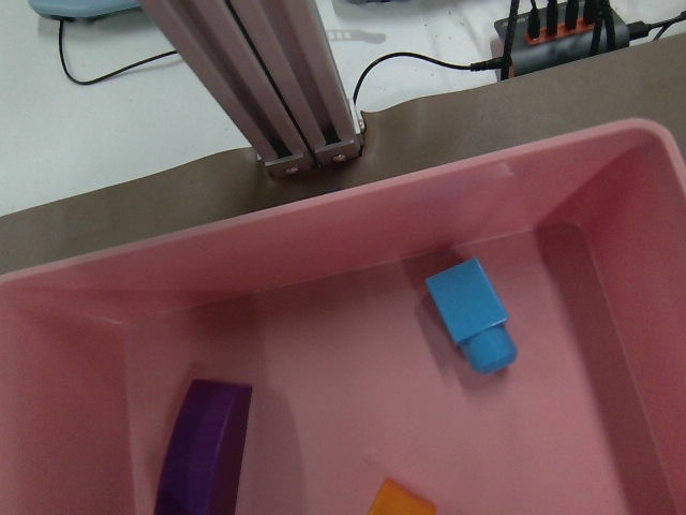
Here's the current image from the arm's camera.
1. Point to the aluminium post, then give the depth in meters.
x=268, y=86, 0.25 metres
